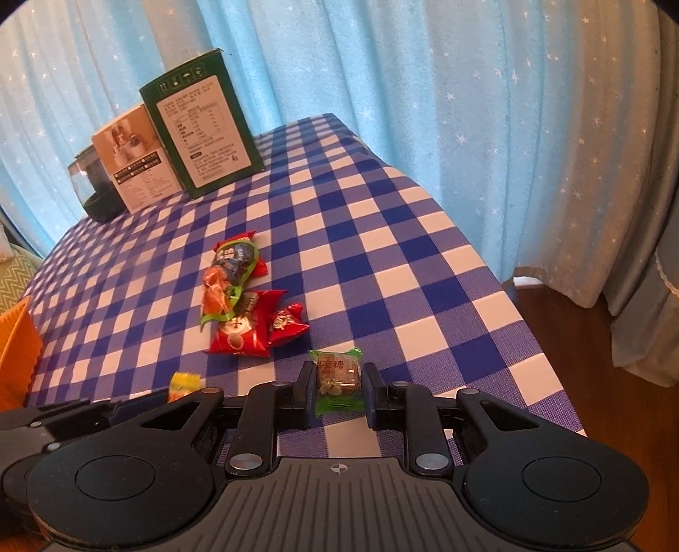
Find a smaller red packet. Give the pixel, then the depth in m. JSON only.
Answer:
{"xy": [287, 325], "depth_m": 0.210}

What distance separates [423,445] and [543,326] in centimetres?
118.3

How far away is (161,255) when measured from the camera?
0.360 meters

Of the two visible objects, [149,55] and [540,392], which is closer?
[540,392]

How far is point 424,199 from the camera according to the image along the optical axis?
30.9 cm

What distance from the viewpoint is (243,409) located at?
7.9cm

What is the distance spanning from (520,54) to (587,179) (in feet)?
1.487

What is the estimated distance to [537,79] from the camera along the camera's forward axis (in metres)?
0.527

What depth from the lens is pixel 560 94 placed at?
0.552m

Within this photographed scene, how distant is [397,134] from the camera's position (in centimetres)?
70.7

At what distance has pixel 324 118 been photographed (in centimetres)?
60.7

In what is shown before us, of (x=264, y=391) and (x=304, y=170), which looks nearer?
(x=264, y=391)

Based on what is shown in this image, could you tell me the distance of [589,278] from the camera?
34.85 inches

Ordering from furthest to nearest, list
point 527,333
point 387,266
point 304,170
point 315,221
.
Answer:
point 304,170 → point 315,221 → point 387,266 → point 527,333

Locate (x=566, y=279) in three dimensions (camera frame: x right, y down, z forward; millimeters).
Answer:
(857, -56, 970)

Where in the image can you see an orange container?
(15, 353)

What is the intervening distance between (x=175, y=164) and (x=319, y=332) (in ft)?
1.224

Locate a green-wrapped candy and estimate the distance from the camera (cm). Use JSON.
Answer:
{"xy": [338, 379], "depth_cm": 13.2}

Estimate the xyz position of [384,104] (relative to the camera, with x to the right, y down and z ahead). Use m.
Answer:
(0.111, -0.458, 0.664)

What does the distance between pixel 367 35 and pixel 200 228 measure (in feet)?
1.902
